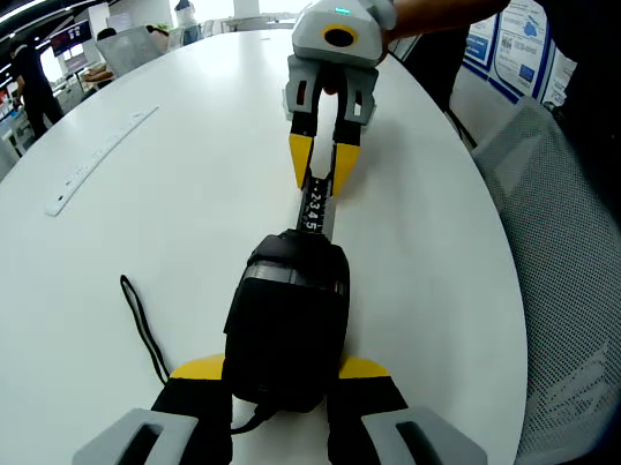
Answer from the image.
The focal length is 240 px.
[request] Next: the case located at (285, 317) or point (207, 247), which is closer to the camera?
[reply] case located at (285, 317)
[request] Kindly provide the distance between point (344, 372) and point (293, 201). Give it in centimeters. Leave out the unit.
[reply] 16.7
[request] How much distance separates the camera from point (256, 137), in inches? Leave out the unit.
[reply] 11.6
